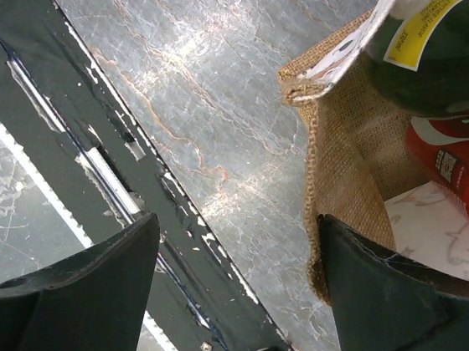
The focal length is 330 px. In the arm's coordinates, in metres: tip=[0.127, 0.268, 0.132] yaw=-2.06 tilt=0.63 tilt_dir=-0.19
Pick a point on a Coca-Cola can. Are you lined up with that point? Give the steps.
Coca-Cola can: pixel (461, 151)
Going straight down, the gripper lands at: (269, 166)
Offset right in the image ≈ 0.102 m
Offset up in the image ≈ 0.032 m
Image right, in the arm's axes = (cos(yaw), sin(yaw)) = (cos(-2.06), sin(-2.06)) = (-0.470, -0.883)
Image up, in the arm's axes = (-sin(yaw), cos(yaw)) = (0.883, -0.470)
Move = offset right * image right + offset up * image up = 0.102 * (-0.470, -0.883) + 0.032 * (0.883, -0.470) = (-0.020, -0.105) m
New position = tip + move = (0.127, 0.268) + (-0.020, -0.105) = (0.107, 0.163) m
Distance to move = sqrt((-0.020)^2 + (-0.105)^2) = 0.107 m
Lined up (within 0.02 m)? 0.107 >= 0.02, so no
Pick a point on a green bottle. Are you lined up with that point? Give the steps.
Green bottle: pixel (440, 65)
Going straight down, the gripper lands at: (269, 166)
Offset right in the image ≈ 0.075 m
Offset up in the image ≈ 0.068 m
Image right, in the arm's axes = (cos(yaw), sin(yaw)) = (cos(-2.06), sin(-2.06)) = (-0.470, -0.883)
Image up, in the arm's axes = (-sin(yaw), cos(yaw)) = (0.883, -0.470)
Move = offset right * image right + offset up * image up = 0.075 * (-0.470, -0.883) + 0.068 * (0.883, -0.470) = (0.025, -0.098) m
New position = tip + move = (0.127, 0.268) + (0.025, -0.098) = (0.152, 0.170) m
Distance to move = sqrt(0.025^2 + (-0.098)^2) = 0.101 m
Lined up (within 0.02 m)? 0.101 >= 0.02, so no
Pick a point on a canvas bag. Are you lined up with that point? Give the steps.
Canvas bag: pixel (359, 164)
Going straight down, the gripper lands at: (269, 166)
Offset right in the image ≈ 0.065 m
Offset up in the image ≈ 0.011 m
Image right, in the arm's axes = (cos(yaw), sin(yaw)) = (cos(-2.06), sin(-2.06)) = (-0.470, -0.883)
Image up, in the arm's axes = (-sin(yaw), cos(yaw)) = (0.883, -0.470)
Move = offset right * image right + offset up * image up = 0.065 * (-0.470, -0.883) + 0.011 * (0.883, -0.470) = (-0.021, -0.063) m
New position = tip + move = (0.127, 0.268) + (-0.021, -0.063) = (0.106, 0.205) m
Distance to move = sqrt((-0.021)^2 + (-0.063)^2) = 0.066 m
Lined up (within 0.02 m)? 0.066 >= 0.02, so no
